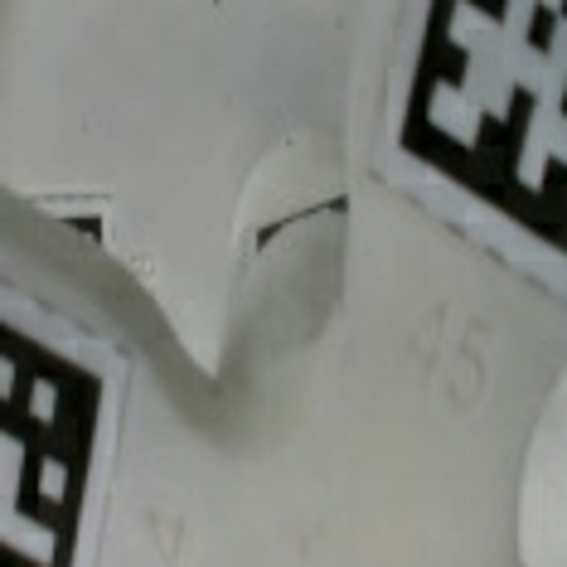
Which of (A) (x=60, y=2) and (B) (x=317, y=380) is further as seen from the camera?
(A) (x=60, y=2)

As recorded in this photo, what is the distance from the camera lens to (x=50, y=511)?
9.0cm

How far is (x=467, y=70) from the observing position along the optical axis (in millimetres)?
84

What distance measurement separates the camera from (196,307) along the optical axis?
0.201m

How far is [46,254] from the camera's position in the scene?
0.289 ft

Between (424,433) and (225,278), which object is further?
(225,278)

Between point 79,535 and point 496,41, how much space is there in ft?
0.187

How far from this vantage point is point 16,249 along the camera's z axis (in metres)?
0.087

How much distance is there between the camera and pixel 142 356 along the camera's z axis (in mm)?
87

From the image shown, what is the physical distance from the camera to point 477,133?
8.5 cm

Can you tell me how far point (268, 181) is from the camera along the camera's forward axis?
7.55 inches

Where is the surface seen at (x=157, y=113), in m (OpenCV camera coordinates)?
(-0.032, -0.024, 0.193)

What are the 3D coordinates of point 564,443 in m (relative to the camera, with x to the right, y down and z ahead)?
(0.074, 0.024, 0.206)

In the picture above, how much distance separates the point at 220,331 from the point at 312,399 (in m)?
0.116

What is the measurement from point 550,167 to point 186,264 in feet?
0.413

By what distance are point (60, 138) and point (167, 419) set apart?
11.8cm

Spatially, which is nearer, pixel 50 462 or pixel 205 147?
pixel 50 462

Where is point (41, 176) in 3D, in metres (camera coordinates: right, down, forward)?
(-0.062, -0.015, 0.195)

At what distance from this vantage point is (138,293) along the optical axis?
9.3cm

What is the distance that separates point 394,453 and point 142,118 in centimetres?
12.1

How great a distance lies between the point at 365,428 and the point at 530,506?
5.34 inches
